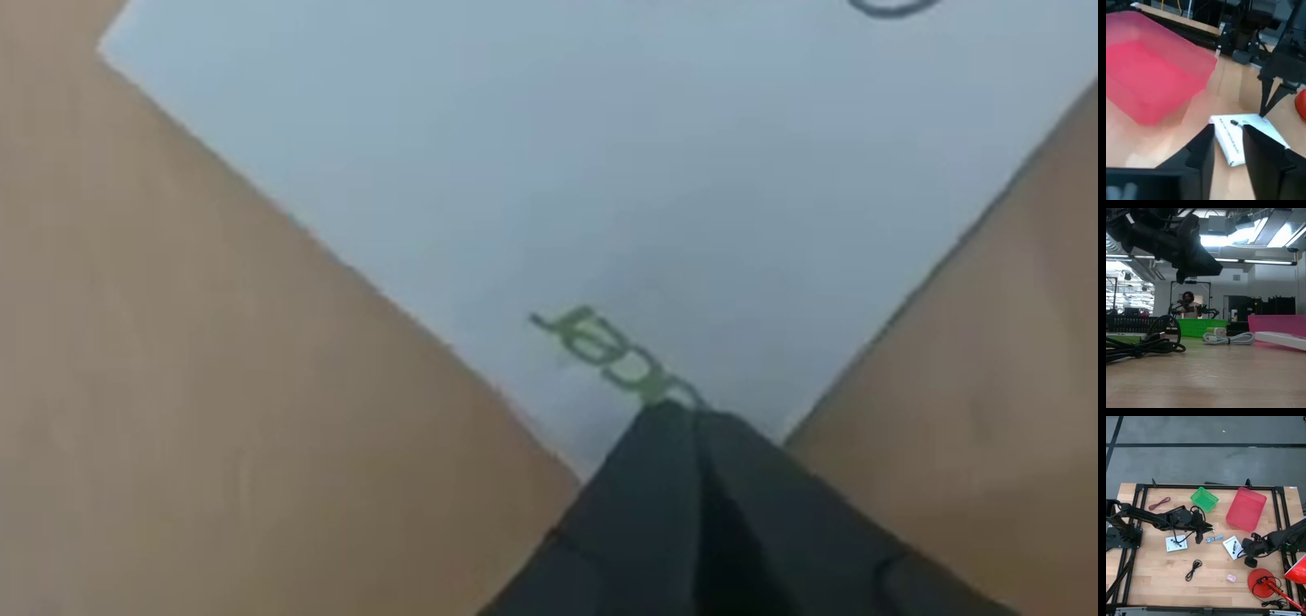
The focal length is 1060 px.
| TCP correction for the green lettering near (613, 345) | Left: 9 millimetres, up: 14 millimetres |
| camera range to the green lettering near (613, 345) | 106 millimetres |
